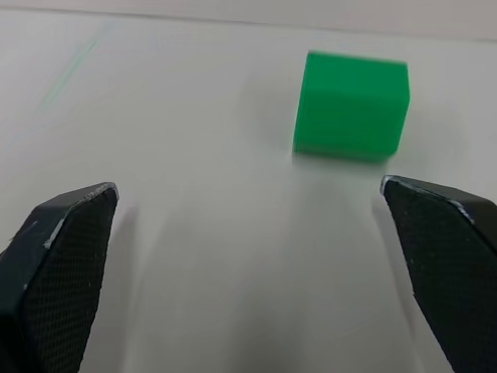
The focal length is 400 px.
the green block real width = 3.0 cm
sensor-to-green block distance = 11.2 cm
